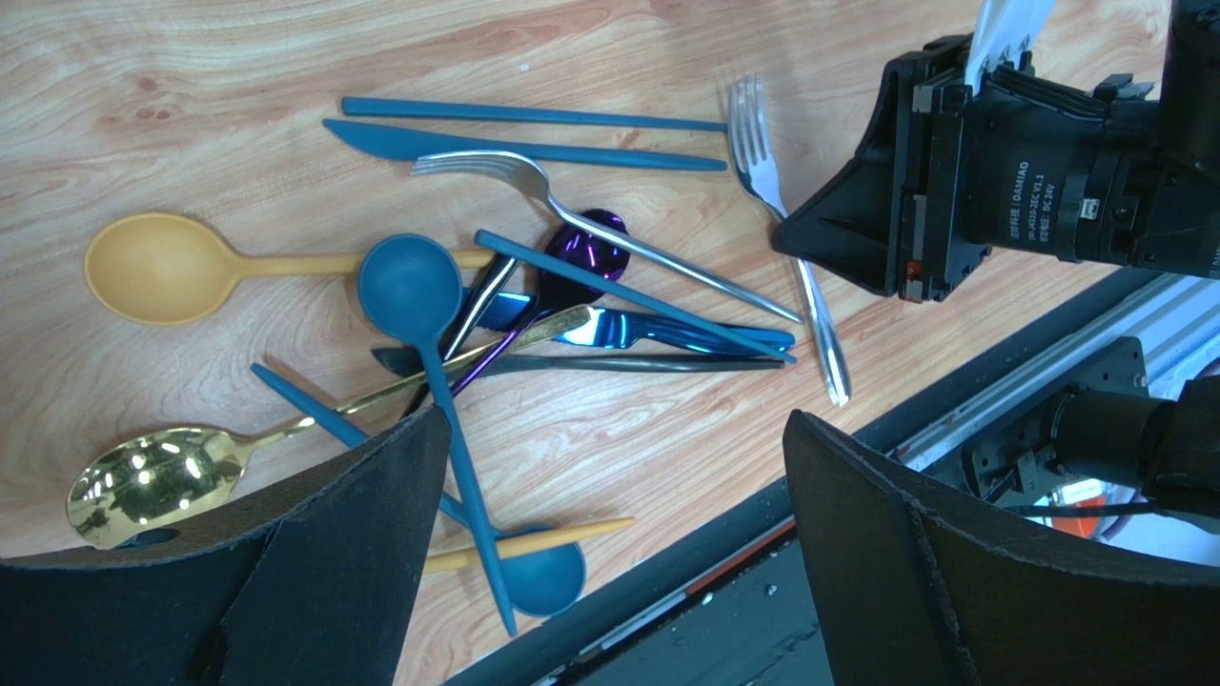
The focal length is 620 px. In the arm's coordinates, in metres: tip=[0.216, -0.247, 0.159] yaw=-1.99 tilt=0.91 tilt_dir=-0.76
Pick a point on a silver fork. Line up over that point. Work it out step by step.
Silver fork: pixel (756, 170)
Where the gripper would land: (490, 377)
Error right in the image ≈ 0.141 m
Error up in the image ≈ 0.110 m
Image right, in the arm's axes = (cos(yaw), sin(yaw)) = (cos(-1.99), sin(-1.99)) = (-0.407, -0.913)
Image up, in the arm's axes = (-sin(yaw), cos(yaw)) = (0.913, -0.407)
Move = error right · image right + error up · image up = 0.141 · (-0.407, -0.913) + 0.110 · (0.913, -0.407) = (0.043, -0.174) m
New position = tip + move = (0.216, -0.247) + (0.043, -0.174) = (0.259, -0.421) m
Distance to move = √(0.043² + (-0.174)²) = 0.179 m
Lined up to begin with (within 0.02 m)? 0.179 ≥ 0.02, so no
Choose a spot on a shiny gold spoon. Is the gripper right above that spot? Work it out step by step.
Shiny gold spoon: pixel (158, 479)
Where the gripper would land: (490, 377)
Error right in the image ≈ -0.124 m
Error up in the image ≈ -0.032 m
Image right, in the arm's axes = (cos(yaw), sin(yaw)) = (cos(-1.99), sin(-1.99)) = (-0.407, -0.913)
Image up, in the arm's axes = (-sin(yaw), cos(yaw)) = (0.913, -0.407)
Move = error right · image right + error up · image up = -0.124 · (-0.407, -0.913) + (-0.032) · (0.913, -0.407) = (0.021, 0.126) m
New position = tip + move = (0.216, -0.247) + (0.021, 0.126) = (0.237, -0.121) m
Distance to move = √(0.021² + 0.126²) = 0.128 m
Lined up (within 0.02 m)? 0.128 ≥ 0.02, so no
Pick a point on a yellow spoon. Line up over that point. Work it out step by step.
Yellow spoon: pixel (167, 270)
Where the gripper would land: (490, 377)
Error right in the image ≈ -0.122 m
Error up in the image ≈ 0.044 m
Image right, in the arm's axes = (cos(yaw), sin(yaw)) = (cos(-1.99), sin(-1.99)) = (-0.407, -0.913)
Image up, in the arm's axes = (-sin(yaw), cos(yaw)) = (0.913, -0.407)
Move = error right · image right + error up · image up = -0.122 · (-0.407, -0.913) + 0.044 · (0.913, -0.407) = (0.090, 0.093) m
New position = tip + move = (0.216, -0.247) + (0.090, 0.093) = (0.306, -0.154) m
Distance to move = √(0.090² + 0.093²) = 0.129 m
Lined up to begin with (within 0.02 m)? 0.129 ≥ 0.02, so no
